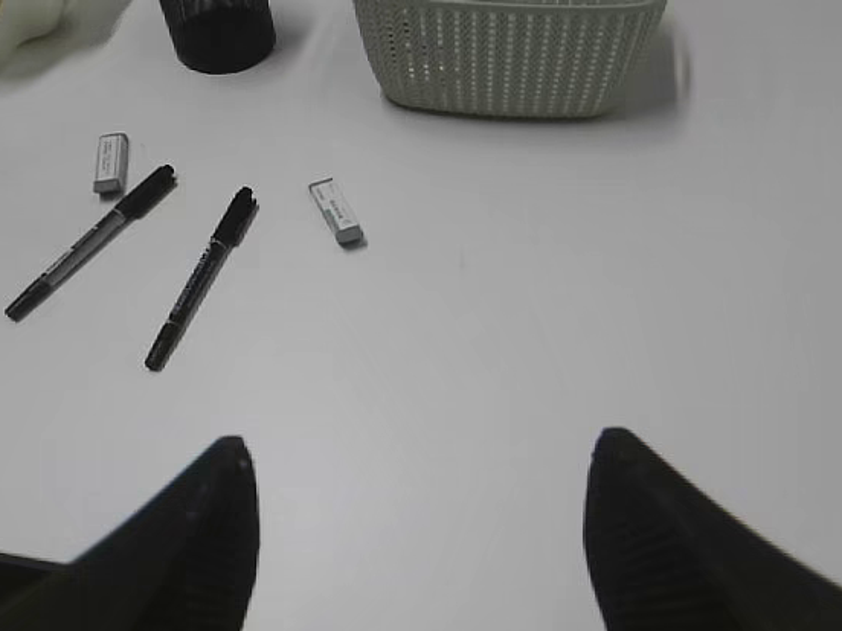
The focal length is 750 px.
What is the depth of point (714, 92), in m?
0.538
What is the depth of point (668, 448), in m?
0.371
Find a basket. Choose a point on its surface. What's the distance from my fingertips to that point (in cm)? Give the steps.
Where the fingertips would meet: pixel (426, 495), depth ≈ 12.1 cm
Basket: pixel (507, 55), depth ≈ 47.5 cm
Forward = object depth − fingertip depth = 47.5 − 12.1 = 35.4 cm
Right of the fingertips ≈ 4.8 cm
Down from the fingertips ≈ -20.4 cm
Total distance = √(forward² + right² + down²) = √(35.4² + 4.8² + (-20.4)²) = 41.1 cm
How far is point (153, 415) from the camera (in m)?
0.389
